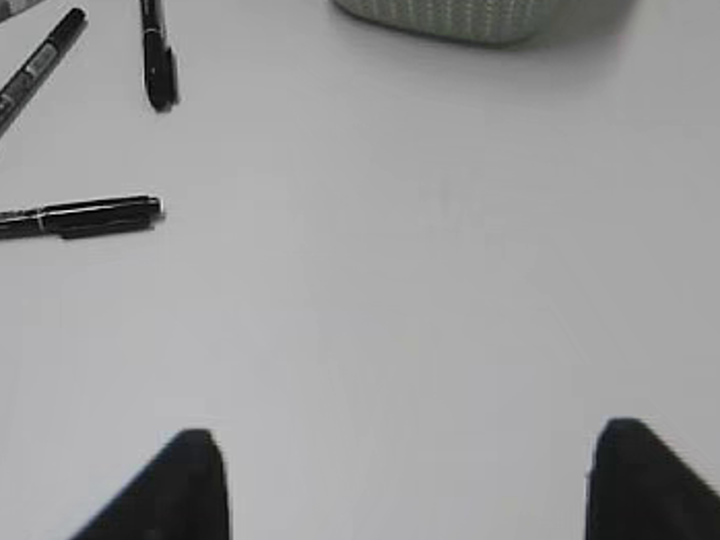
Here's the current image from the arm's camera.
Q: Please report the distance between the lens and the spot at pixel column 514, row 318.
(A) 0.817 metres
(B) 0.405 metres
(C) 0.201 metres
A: (B)
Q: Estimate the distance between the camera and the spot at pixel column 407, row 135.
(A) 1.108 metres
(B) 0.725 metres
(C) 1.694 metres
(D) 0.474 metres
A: (D)
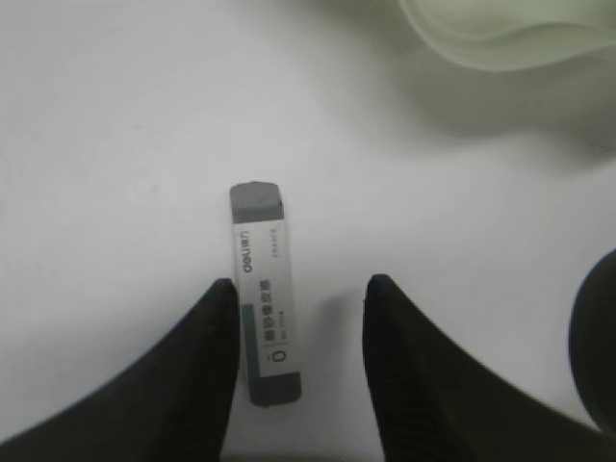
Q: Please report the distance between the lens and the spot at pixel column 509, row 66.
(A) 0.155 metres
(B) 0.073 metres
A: (A)
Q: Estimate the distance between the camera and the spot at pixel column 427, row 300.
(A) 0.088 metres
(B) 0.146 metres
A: (B)
